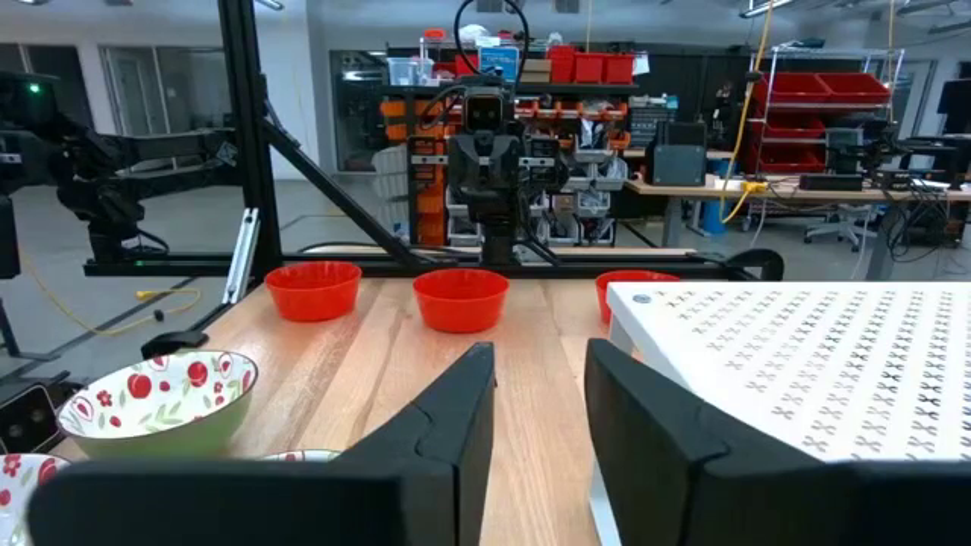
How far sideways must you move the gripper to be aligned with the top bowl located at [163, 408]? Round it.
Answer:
Approximately 0.28 m to the left.
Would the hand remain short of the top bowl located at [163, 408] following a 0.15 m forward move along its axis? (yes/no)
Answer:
Yes
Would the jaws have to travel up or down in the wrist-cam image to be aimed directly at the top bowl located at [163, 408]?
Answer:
Down, toward the top bowl located at [163, 408].
